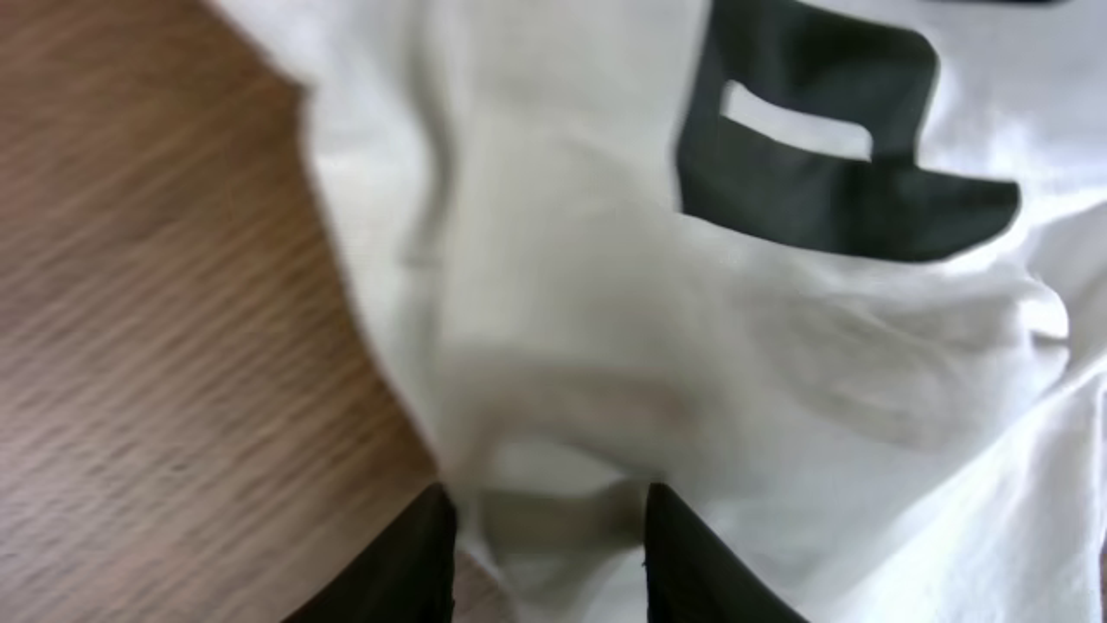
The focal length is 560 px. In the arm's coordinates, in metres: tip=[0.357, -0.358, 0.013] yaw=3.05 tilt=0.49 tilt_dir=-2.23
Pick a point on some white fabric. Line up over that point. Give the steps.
White fabric: pixel (855, 398)
Where the gripper would land: (532, 488)
Offset right in the image: about 0.066 m
Offset up in the image: about 0.016 m
Image right, in the arm's axes = (cos(yaw), sin(yaw)) = (cos(3.05), sin(3.05)) = (-0.996, 0.091)
Image up, in the arm's axes = (-sin(yaw), cos(yaw)) = (-0.091, -0.996)
Move = offset right * image right + offset up * image up = 0.066 * (-0.996, 0.091) + 0.016 * (-0.091, -0.996) = (-0.067, -0.010) m
New position = tip + move = (0.357, -0.358) + (-0.067, -0.010) = (0.290, -0.368) m
Distance to move = sqrt((-0.067)^2 + (-0.010)^2) = 0.068 m
Lined up before the move (within 0.02 m)? 0.068 >= 0.02, so no
